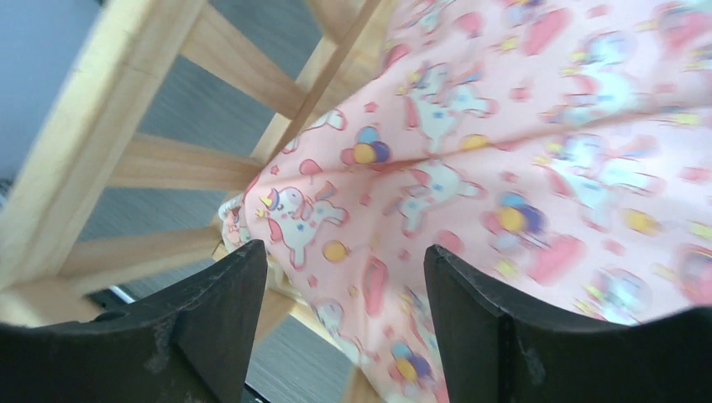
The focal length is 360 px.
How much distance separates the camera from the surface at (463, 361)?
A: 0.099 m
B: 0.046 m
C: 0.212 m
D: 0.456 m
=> A
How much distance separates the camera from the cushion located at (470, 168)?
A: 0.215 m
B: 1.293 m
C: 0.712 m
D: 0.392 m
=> A
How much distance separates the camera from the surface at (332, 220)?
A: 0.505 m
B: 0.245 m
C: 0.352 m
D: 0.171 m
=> B
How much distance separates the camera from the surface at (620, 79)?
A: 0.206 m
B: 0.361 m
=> A
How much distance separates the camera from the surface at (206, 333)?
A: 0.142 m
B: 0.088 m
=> B
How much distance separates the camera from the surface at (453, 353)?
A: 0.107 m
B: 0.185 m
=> A
